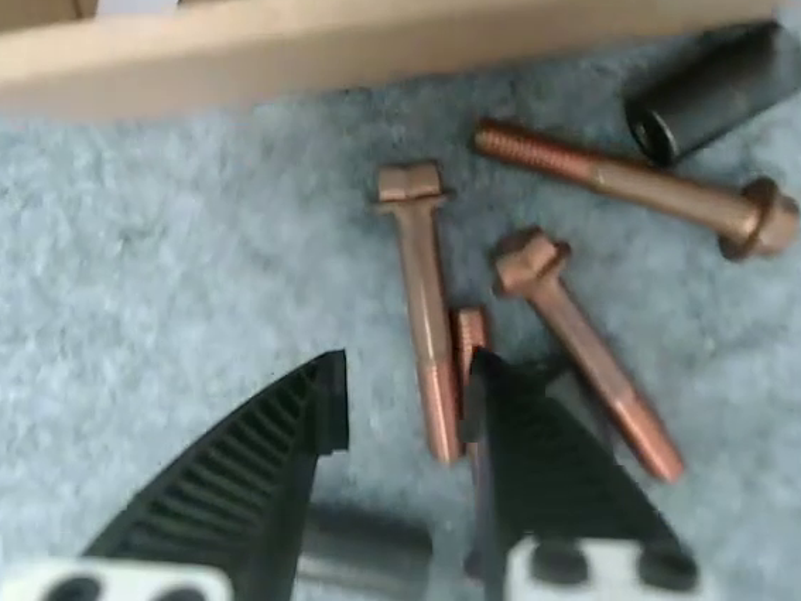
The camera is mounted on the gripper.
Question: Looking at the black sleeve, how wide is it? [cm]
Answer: It measures about 1.7 centimeters.

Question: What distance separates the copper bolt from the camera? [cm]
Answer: About 15.2 centimeters.

